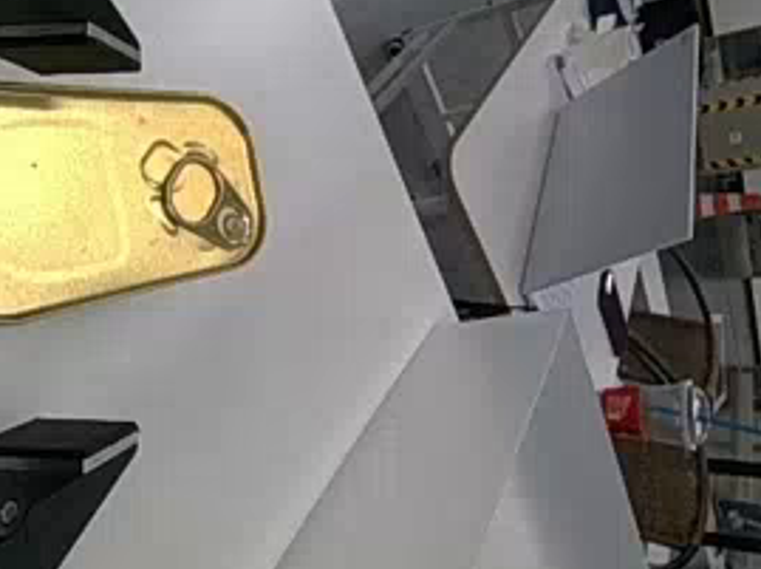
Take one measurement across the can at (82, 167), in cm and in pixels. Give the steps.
Physical span ≈ 5.5 cm
Edges: (82, 89), (82, 301)
Apparent span = 301 - 89 = 212 px
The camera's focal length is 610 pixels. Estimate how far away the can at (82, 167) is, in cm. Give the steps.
Distance = focal length × physical span / apparent span = 610 × 5.5 / 212 = 15.8 cm
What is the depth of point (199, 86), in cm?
25.3
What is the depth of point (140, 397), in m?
0.218
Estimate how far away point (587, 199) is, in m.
0.782
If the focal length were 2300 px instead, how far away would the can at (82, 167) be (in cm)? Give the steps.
Distance = focal length × physical span / apparent span = 2300 × 5.5 / 212 = 59.7 cm
